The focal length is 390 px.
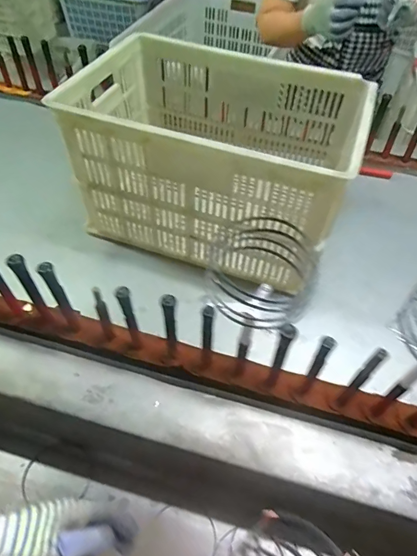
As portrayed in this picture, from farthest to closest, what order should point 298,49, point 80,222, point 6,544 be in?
point 298,49
point 80,222
point 6,544

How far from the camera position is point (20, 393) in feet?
1.944

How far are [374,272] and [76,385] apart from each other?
0.626m

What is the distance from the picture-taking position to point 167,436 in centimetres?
55.0

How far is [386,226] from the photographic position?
799mm

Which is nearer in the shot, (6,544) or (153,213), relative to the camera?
(6,544)

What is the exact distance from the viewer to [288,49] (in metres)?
1.298

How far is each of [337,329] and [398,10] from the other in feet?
2.801

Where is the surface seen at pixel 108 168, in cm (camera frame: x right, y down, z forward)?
(-17.0, -18.6, 66.2)

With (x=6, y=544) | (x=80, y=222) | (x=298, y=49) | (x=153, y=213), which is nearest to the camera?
(x=6, y=544)

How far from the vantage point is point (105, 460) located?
707 millimetres

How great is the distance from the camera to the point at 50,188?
1.559m

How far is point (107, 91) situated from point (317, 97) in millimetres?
400

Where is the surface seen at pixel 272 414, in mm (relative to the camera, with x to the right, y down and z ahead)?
(96, 206, 572)

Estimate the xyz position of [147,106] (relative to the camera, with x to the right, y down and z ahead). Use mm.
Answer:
(-140, -389, 890)

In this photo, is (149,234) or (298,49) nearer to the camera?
(149,234)

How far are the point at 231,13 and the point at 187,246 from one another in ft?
6.463

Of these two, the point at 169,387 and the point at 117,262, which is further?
the point at 117,262

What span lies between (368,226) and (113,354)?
577 mm

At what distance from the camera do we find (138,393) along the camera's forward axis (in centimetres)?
58.4

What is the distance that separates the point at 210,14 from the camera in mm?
2093

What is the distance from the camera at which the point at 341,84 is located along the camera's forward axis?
715mm

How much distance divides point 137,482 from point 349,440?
39.5cm
